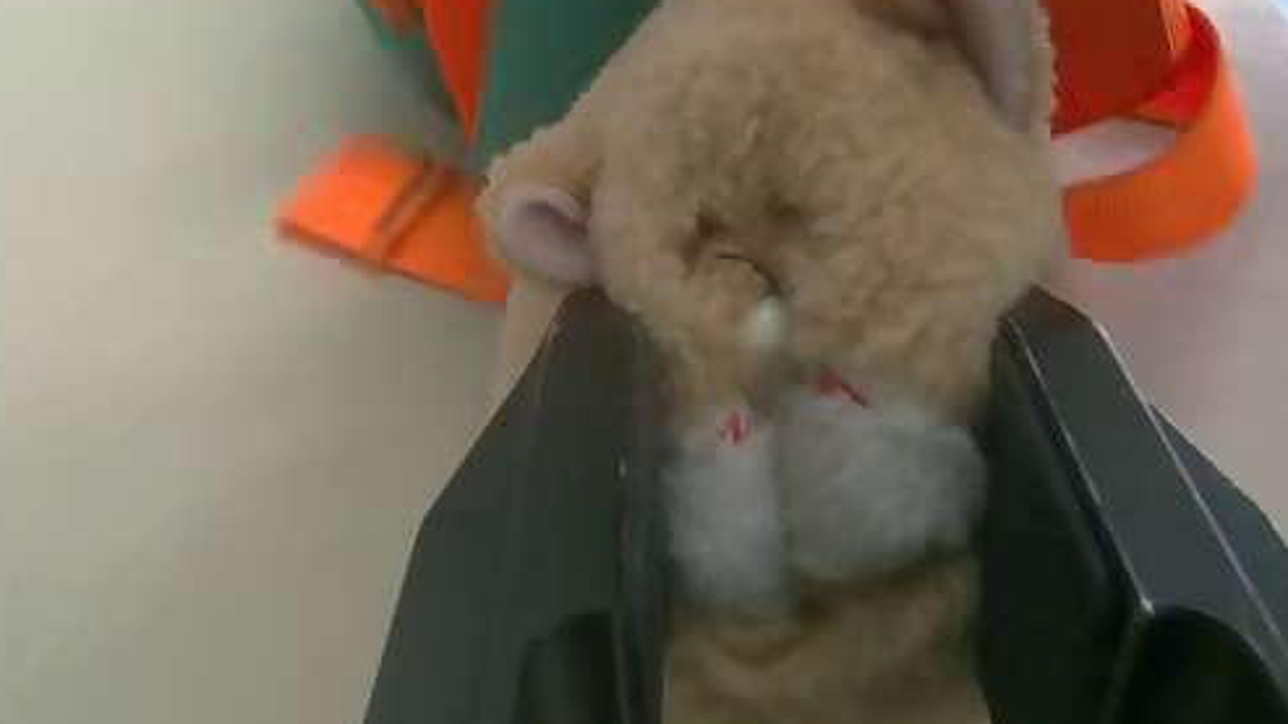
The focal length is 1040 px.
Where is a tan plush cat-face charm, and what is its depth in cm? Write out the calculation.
Position in the image: (792, 246)
Edge pixels: (502, 255), (994, 336)
Apparent span = √((994 - 502)² + (336 - 255)²) = 499 px
Physical span ≈ 4.0 cm
Depth = focal length × physical span / apparent span = 1040 × 4.0 / 499 = 8.3 cm
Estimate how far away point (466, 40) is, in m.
0.123
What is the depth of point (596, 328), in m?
0.074
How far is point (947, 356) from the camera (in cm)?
7.2
